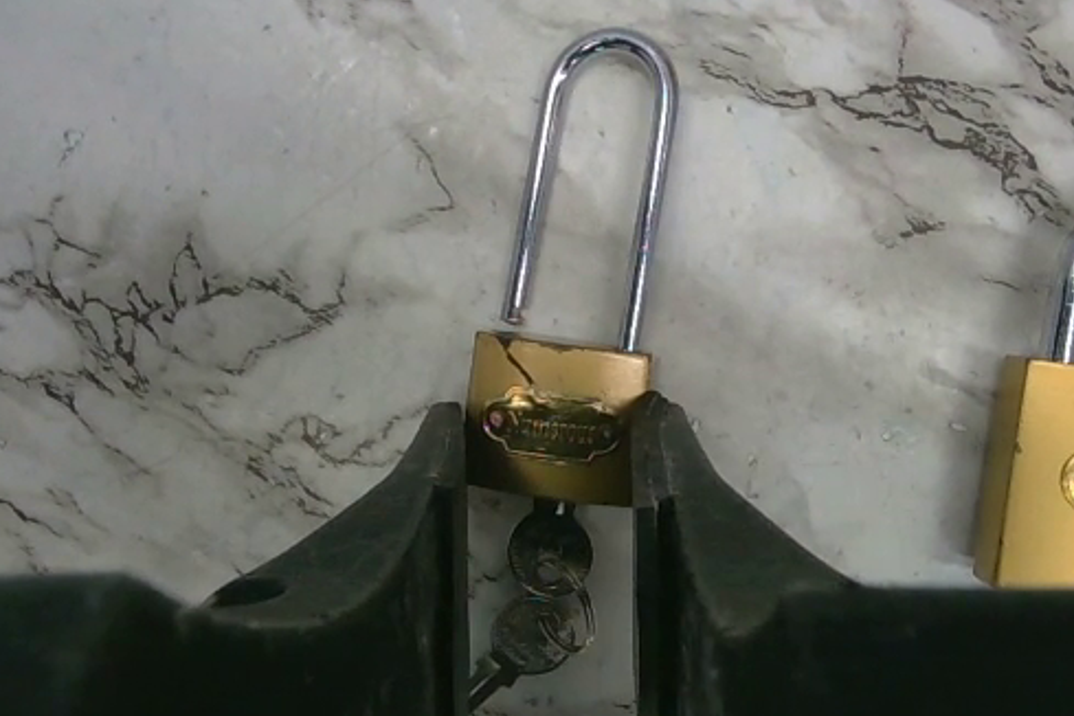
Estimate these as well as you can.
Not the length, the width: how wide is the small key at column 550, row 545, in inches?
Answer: About 0.6 in
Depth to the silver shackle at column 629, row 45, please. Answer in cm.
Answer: About 15.2 cm
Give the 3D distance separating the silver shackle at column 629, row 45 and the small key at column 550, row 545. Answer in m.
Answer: About 0.089 m
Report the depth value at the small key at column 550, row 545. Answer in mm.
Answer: About 151 mm
